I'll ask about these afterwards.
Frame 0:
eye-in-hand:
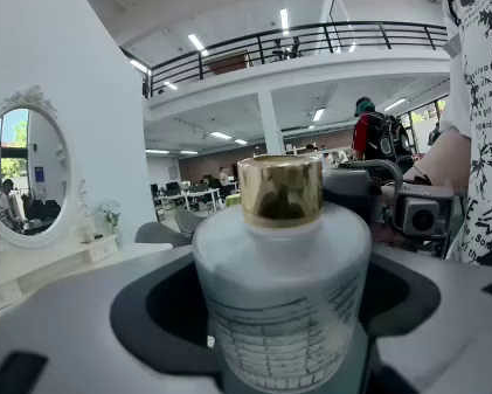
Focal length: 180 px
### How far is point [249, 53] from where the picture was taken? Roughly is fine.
2.7m

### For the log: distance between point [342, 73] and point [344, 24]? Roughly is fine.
1.2m

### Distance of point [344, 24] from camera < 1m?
Nope

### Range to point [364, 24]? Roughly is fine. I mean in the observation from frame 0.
1.9m

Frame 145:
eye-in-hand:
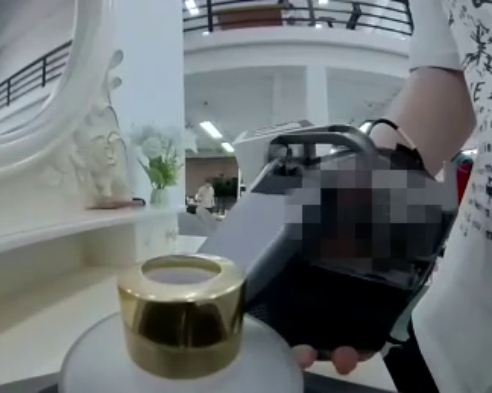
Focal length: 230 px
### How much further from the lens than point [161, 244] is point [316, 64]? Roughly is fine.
2.2m

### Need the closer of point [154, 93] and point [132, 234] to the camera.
Point [132, 234]

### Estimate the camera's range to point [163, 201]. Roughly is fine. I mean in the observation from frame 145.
0.5m

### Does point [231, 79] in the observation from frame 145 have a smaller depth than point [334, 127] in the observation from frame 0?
Yep

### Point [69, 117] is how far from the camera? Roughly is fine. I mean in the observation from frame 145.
0.3m

